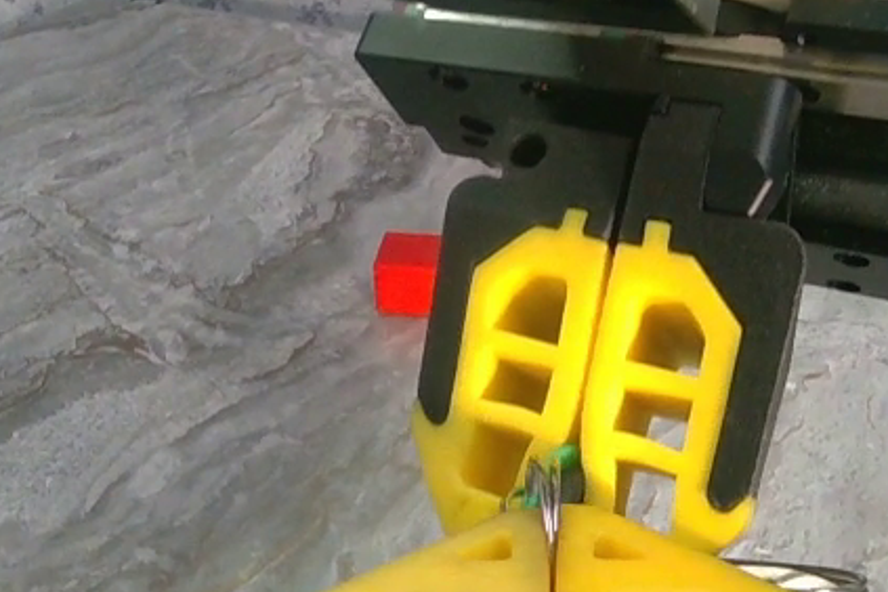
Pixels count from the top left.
How far are the fingers' ends from the red block located at (404, 273)?
A) 13 cm
B) 45 cm
C) 20 cm
D) 30 cm
-> D
After a 1 cm push forward along its pointing axis, is the end effector still shy of the green tag located at (563, 458)?
A) Yes
B) No
-> A
